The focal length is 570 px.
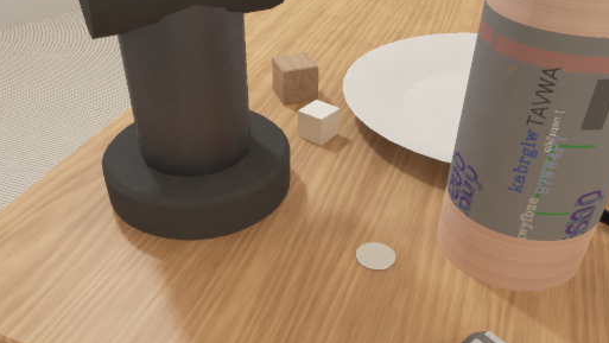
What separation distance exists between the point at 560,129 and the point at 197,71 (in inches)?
7.79

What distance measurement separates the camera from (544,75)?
27.8cm

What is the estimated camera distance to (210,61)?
0.344 m

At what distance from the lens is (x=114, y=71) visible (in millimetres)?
2363

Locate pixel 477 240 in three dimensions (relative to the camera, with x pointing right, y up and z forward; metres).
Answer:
(0.101, -0.041, 0.343)

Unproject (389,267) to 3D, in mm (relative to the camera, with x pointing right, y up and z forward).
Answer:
(53, -61, 362)

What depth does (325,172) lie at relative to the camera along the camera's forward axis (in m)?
0.450

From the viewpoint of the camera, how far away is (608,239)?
38.9 cm

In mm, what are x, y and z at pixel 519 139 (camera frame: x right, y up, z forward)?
(107, 16, 299)

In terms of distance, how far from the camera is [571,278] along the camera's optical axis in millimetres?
359

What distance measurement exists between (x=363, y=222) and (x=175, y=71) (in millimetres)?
162

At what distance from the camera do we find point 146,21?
320mm

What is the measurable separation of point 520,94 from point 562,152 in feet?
0.119

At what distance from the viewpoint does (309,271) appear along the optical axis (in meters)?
0.359

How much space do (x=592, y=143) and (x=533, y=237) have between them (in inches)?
2.45

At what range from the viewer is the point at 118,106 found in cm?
211.6

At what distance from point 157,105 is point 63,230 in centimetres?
11.7
